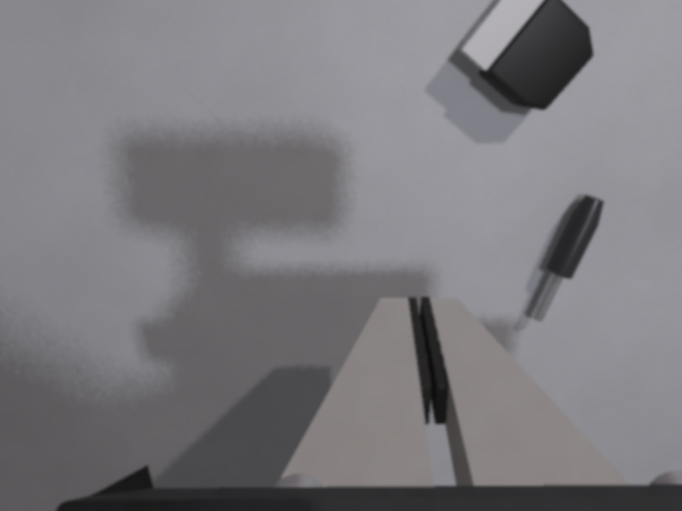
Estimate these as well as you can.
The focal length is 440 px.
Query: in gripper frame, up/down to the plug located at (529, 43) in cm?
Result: Up 6.0 cm
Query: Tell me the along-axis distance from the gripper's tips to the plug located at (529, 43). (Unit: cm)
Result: About 2.7 cm
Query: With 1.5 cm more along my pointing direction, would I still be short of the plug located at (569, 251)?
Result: Yes
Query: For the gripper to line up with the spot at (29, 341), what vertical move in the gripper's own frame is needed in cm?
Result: Down 3.4 cm
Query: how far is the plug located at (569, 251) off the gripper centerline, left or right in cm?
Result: Right 4.8 cm
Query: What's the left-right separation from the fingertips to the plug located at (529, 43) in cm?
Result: Right 2.8 cm
